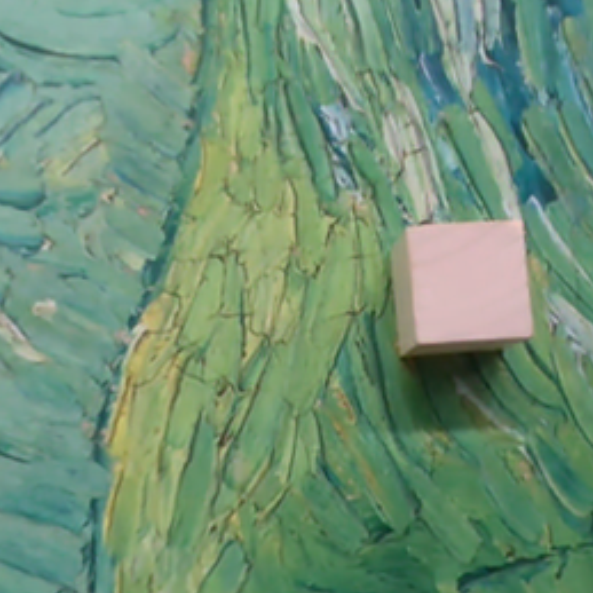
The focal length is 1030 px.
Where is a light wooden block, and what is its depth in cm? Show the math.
Pixel: (463, 294)
Edges: (457, 225), (467, 350)
Apparent size = √((467 - 457)² + (350 - 225)²) = 125 px
Real size ≈ 3.1 cm
Depth = focal length × real size / apparent size = 1030 × 3.1 / 125 = 25.5 cm
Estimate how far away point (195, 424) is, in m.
0.272
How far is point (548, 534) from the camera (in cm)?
28.4
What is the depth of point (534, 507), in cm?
28.4
